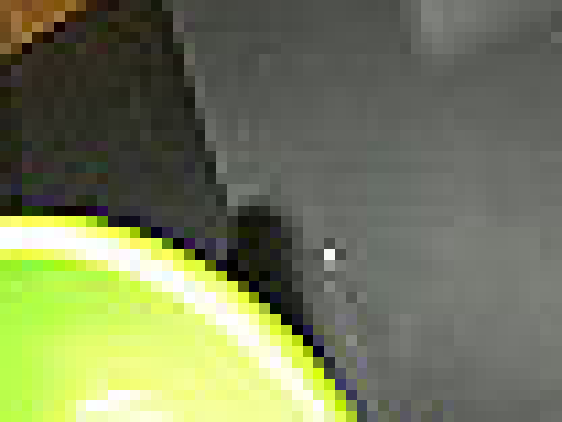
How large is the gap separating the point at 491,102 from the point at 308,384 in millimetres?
336

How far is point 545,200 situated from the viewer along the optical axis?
45.1 cm

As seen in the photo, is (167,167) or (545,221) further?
(167,167)

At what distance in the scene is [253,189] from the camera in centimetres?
52.0

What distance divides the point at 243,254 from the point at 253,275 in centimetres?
1.3

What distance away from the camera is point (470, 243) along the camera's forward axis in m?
0.466

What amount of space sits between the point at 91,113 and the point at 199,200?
11.4 cm

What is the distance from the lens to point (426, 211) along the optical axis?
47.6 centimetres

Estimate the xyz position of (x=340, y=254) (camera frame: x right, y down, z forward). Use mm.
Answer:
(30, 22, 496)

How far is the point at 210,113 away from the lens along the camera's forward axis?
1.762 ft

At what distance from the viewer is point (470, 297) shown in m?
0.464

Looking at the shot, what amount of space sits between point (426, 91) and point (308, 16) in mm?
80

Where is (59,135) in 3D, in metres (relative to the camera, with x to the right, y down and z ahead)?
(-0.147, -0.050, 0.641)

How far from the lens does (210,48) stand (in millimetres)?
541

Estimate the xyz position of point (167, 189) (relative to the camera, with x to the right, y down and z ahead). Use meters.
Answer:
(-0.067, -0.013, 0.576)

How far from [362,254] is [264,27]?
0.443ft

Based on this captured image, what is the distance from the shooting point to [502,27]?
0.466 meters

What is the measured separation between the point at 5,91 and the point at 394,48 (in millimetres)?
315

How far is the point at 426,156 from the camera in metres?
0.478
